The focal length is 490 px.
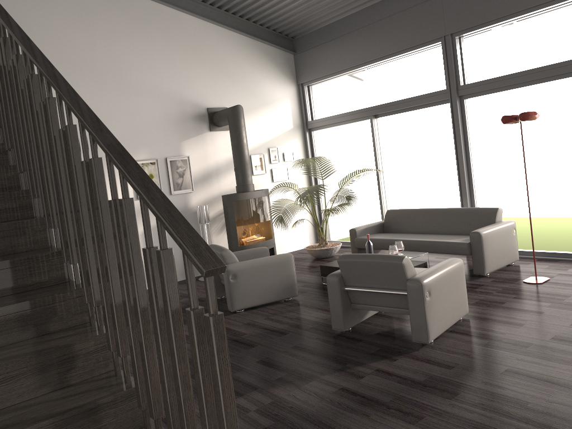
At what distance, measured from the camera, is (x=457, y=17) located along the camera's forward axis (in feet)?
21.8

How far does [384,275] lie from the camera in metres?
4.08

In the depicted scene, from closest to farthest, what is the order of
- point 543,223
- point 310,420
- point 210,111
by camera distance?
point 310,420 < point 210,111 < point 543,223

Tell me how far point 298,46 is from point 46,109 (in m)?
7.19

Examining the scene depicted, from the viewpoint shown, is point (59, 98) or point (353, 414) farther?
point (353, 414)

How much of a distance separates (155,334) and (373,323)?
3198 mm

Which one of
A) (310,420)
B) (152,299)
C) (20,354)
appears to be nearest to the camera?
(152,299)

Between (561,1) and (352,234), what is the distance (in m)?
3.87

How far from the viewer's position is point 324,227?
9443mm

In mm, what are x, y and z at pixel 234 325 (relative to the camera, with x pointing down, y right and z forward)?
(1329, -523, 5060)

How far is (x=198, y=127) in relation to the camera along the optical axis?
801 centimetres

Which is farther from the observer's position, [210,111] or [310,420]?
[210,111]

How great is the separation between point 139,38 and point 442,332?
19.6 ft

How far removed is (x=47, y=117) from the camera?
253 centimetres

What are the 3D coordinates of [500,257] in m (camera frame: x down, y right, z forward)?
(0.73, 2.54, 5.86)

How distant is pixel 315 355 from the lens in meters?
3.98

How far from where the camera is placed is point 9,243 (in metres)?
2.74

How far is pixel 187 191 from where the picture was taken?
782cm

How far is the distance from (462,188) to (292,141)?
133 inches

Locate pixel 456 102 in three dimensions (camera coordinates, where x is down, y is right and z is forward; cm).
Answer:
(-128, 235, 683)

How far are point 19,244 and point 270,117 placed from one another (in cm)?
649

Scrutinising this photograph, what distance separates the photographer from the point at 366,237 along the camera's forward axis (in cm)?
705

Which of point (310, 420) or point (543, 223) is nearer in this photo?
point (310, 420)
